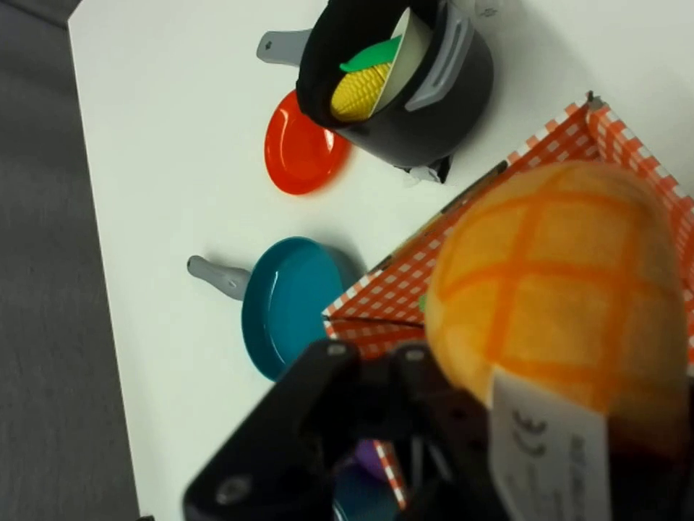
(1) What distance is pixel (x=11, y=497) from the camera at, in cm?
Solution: 102.0 centimetres
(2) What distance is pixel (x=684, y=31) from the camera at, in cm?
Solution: 29.1 centimetres
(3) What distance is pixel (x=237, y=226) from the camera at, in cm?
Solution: 53.9 centimetres
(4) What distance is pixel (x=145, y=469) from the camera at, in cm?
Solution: 59.8 centimetres
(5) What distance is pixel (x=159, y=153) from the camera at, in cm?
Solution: 65.2 centimetres
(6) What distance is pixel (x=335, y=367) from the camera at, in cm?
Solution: 12.1 centimetres
